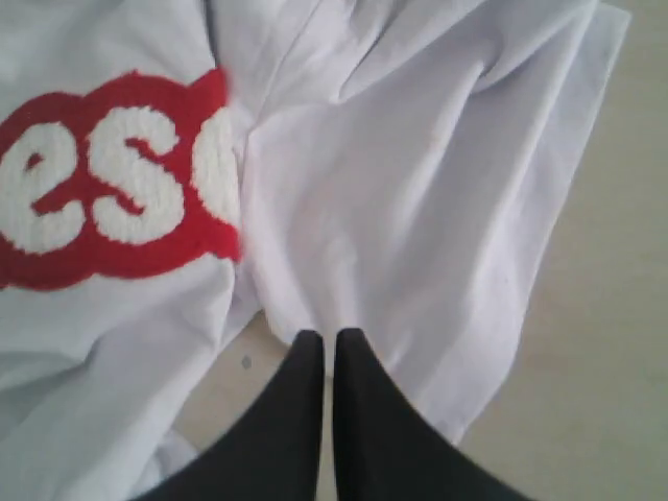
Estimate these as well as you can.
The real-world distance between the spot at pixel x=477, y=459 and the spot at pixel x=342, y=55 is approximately 150 mm.
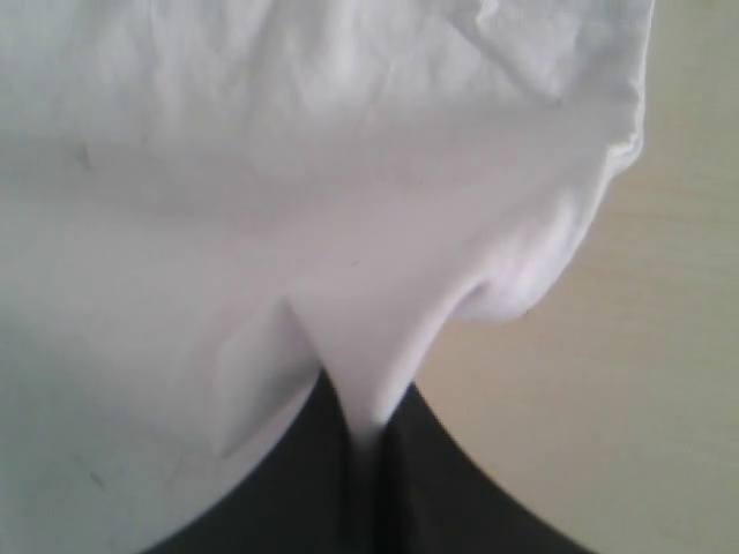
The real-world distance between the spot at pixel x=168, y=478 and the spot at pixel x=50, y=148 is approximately 115 mm.
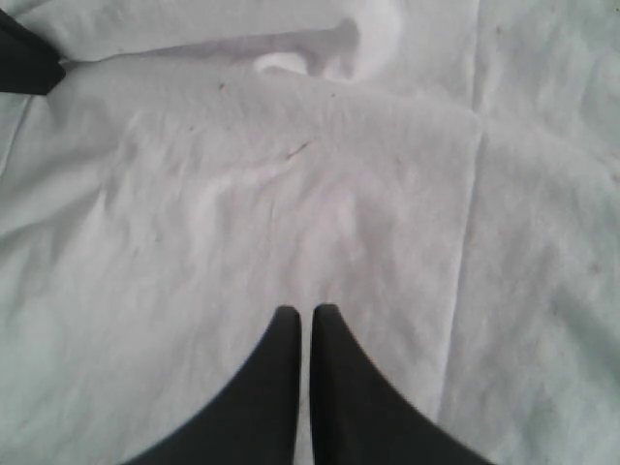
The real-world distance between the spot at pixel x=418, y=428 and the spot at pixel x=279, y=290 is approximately 150 mm.
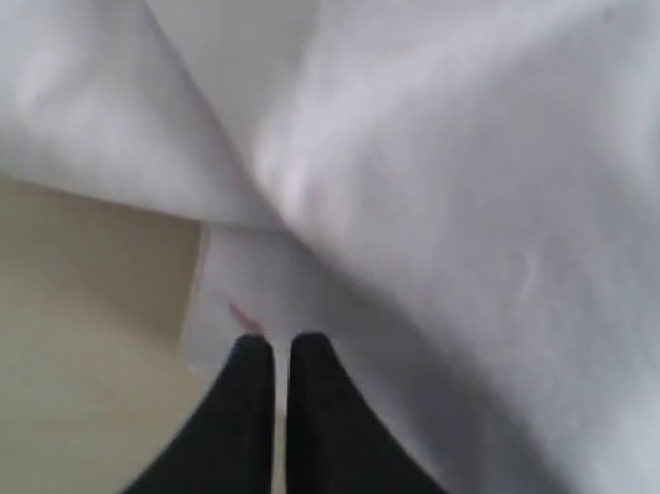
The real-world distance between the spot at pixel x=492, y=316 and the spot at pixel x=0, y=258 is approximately 122 mm.
